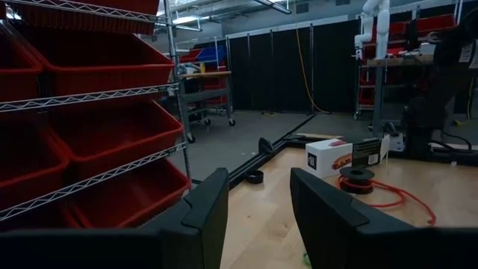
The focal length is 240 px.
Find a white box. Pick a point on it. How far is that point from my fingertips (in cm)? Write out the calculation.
Where the fingertips would meet: pixel (263, 179), depth ~ 11.0 cm
White box: pixel (329, 157), depth ~ 55.7 cm
Forward = object depth - fingertip depth = 55.7 - 11.0 = 44.7 cm
Right of the fingertips ~ 19.5 cm
Down from the fingertips ~ 2.9 cm
Total distance = sqrt(forward**2 + right**2 + down**2) = sqrt(44.7**2 + 19.5**2 + 2.9**2) = 48.9 cm
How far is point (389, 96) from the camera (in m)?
3.27
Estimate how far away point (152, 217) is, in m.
1.19
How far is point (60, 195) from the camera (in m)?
0.87
